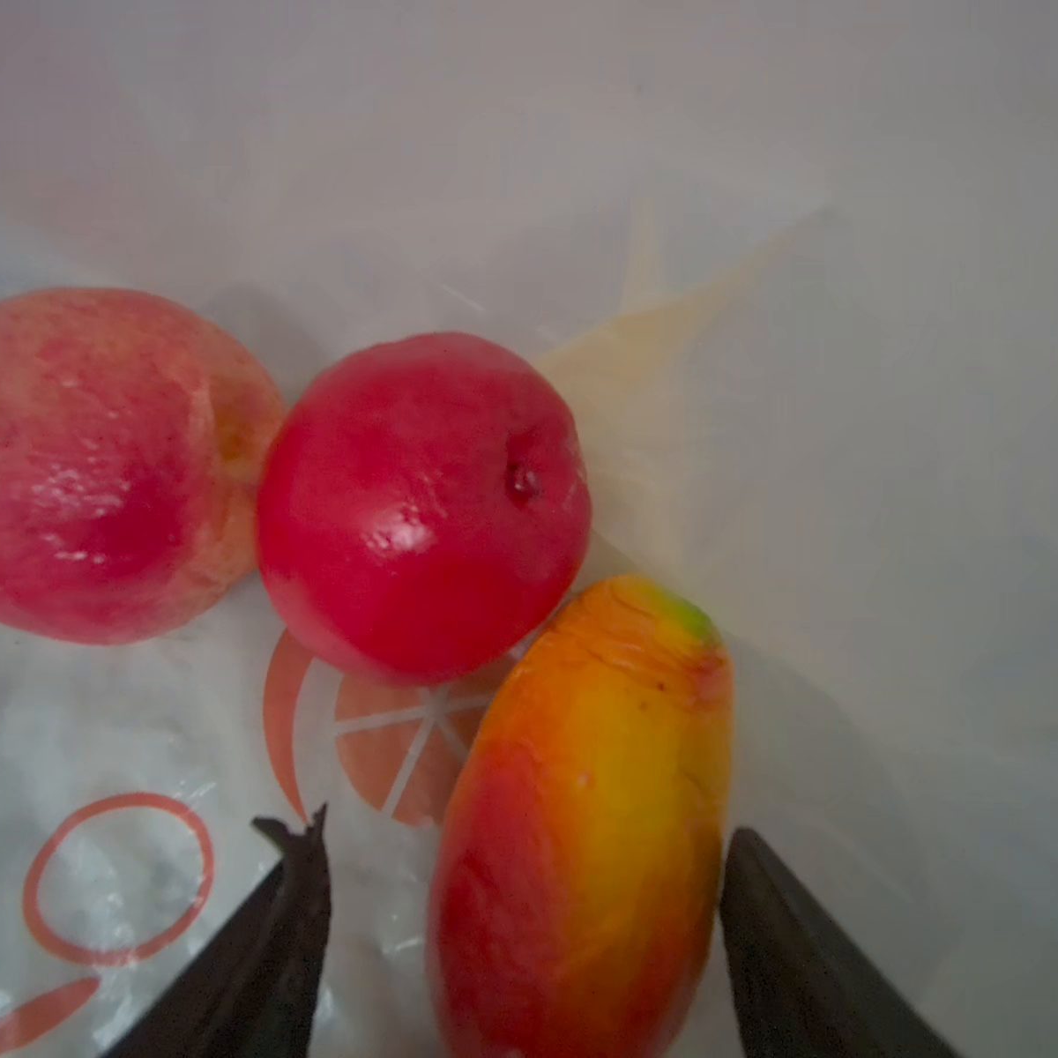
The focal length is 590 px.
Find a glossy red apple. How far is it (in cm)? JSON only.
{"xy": [420, 510], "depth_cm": 9.5}
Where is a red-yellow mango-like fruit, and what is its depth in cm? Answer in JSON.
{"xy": [592, 805], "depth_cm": 8.6}
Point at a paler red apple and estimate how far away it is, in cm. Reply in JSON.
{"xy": [80, 465], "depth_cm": 9.3}
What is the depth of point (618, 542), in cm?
15.3
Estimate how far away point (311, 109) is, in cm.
19.4
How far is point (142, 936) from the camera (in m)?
0.12
